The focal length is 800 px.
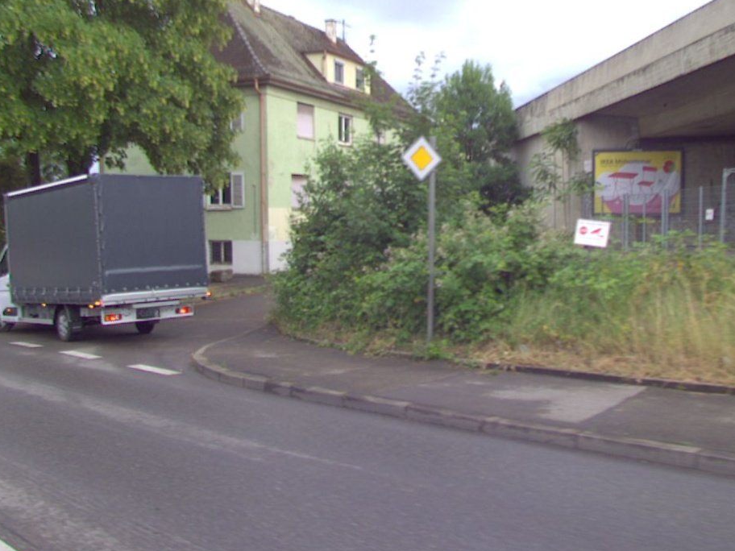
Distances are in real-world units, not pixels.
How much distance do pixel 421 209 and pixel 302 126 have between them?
21.0 m

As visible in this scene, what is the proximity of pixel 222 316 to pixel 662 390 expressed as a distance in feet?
50.7

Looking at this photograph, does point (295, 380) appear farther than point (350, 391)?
Yes

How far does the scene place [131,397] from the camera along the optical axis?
396 inches

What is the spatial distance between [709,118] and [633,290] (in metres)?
21.6

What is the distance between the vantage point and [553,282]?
10668 mm

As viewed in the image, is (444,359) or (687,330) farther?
(444,359)

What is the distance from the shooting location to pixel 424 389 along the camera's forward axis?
868 cm

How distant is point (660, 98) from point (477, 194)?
1906 cm

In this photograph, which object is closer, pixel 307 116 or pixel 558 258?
pixel 558 258

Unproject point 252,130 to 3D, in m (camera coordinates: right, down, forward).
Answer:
(-4.38, -5.42, 31.01)

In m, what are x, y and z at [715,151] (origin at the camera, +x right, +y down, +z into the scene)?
(14.66, -5.07, 33.15)

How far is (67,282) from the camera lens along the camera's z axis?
16.6 m

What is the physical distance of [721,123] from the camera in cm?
2924

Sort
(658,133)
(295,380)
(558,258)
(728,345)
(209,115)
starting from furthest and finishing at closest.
(658,133) → (209,115) → (558,258) → (295,380) → (728,345)

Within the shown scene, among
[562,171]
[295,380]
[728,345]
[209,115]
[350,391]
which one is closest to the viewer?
[728,345]

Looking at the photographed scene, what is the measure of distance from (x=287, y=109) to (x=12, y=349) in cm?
1770

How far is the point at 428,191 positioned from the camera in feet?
41.1

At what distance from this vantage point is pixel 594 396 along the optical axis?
7.65m

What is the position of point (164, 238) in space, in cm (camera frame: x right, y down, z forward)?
(-403, -71, 1625)

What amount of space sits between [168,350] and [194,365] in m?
3.61

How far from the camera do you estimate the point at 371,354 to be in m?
11.6

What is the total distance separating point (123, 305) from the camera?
15713mm
